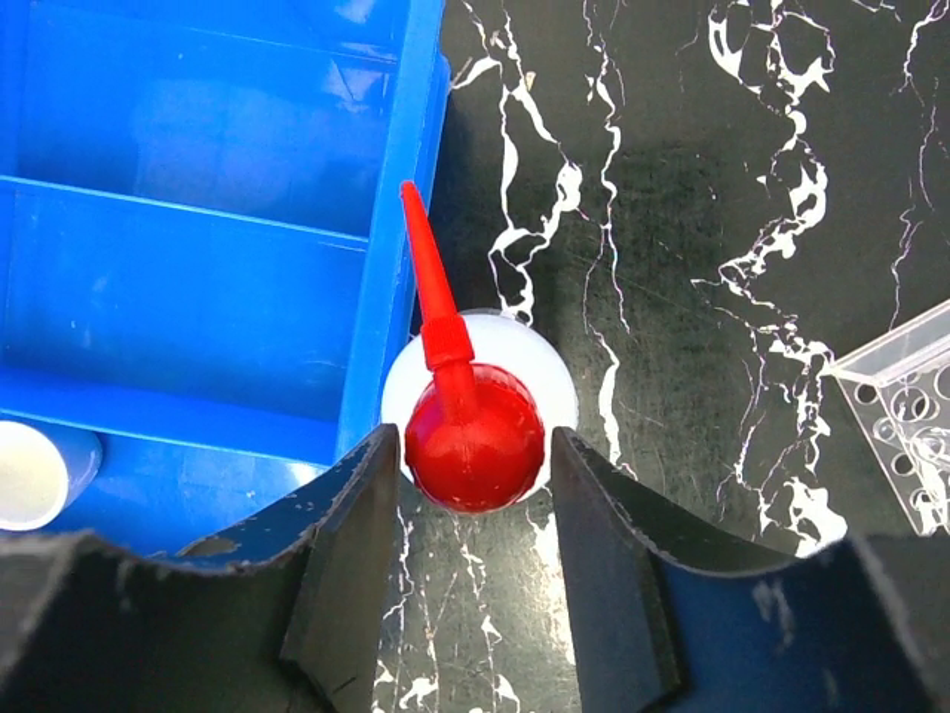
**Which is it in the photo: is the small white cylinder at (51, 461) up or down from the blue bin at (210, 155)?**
Down

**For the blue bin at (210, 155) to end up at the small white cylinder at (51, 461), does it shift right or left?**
Left

